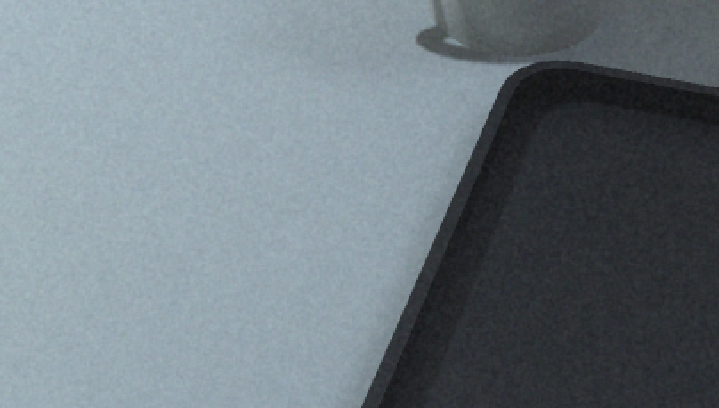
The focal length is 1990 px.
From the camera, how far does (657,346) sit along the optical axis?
2.561 ft

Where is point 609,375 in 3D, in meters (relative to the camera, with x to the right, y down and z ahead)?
(0.097, 0.066, 0.769)

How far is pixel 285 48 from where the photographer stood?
3.076ft

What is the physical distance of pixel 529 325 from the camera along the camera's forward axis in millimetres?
790

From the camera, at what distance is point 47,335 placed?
78.9 cm

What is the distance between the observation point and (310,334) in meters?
0.790

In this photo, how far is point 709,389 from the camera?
30.03 inches

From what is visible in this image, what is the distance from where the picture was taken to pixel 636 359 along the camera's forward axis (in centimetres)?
77.5

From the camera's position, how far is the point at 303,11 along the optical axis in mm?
961

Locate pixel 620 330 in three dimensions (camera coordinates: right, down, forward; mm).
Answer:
(103, 50, 788)
